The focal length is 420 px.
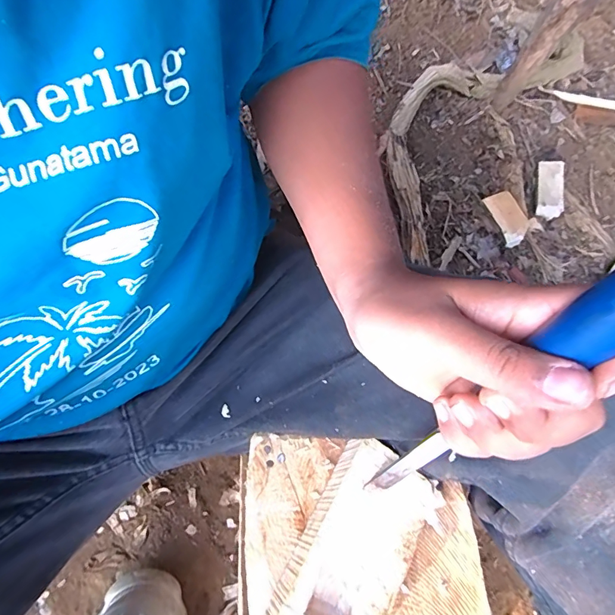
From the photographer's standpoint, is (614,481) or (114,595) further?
(114,595)

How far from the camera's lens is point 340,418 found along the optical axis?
0.967 feet

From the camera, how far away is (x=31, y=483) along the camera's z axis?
28.5 cm

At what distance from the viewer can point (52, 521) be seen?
297 millimetres

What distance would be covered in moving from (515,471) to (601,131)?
32.42 inches

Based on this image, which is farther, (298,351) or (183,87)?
(298,351)

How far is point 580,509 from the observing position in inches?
10.81

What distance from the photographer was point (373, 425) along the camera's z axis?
0.287m

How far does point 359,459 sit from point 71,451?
20.4 cm

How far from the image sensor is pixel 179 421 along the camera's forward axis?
33.9 cm

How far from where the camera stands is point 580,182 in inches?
29.43

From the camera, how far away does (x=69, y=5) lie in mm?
141

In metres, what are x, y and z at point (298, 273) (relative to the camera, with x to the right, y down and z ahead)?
(-0.008, -0.029, 0.354)

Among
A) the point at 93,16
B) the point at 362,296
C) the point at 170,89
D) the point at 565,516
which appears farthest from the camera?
the point at 565,516

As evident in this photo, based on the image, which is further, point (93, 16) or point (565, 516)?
point (565, 516)

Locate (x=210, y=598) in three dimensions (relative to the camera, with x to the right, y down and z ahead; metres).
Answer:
(-0.108, 0.323, 0.469)

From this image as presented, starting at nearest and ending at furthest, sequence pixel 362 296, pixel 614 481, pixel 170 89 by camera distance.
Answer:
pixel 170 89, pixel 362 296, pixel 614 481

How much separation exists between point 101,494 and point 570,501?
34.1 cm

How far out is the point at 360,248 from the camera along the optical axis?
0.787 ft

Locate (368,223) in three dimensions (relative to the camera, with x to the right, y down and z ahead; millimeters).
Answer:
(36, -49, 245)

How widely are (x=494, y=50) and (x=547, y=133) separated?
7.04 inches

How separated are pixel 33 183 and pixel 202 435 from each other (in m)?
0.223

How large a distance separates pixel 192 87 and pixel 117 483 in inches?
11.98
